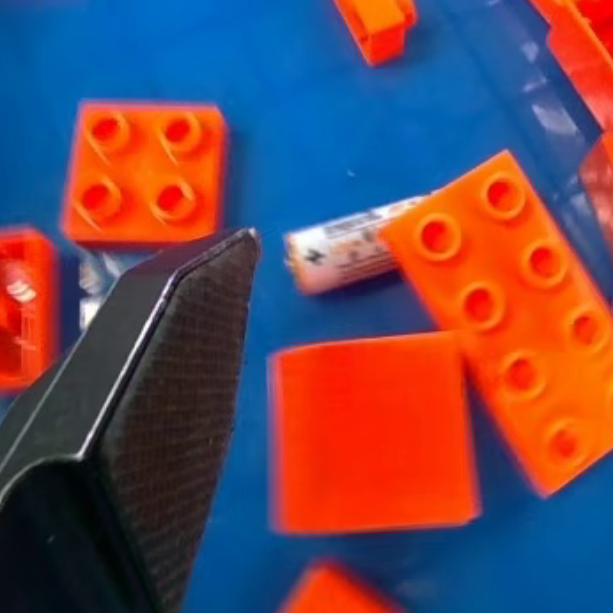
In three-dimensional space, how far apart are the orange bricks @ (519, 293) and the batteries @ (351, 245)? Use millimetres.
approx 34 mm
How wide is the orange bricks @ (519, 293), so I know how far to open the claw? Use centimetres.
Somewhere near 2.9 cm.
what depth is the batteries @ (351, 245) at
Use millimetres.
The depth is 138 mm.
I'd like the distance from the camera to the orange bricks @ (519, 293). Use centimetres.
Its depth is about 13.3 cm.
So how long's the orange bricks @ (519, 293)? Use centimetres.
Estimated 5.7 cm.
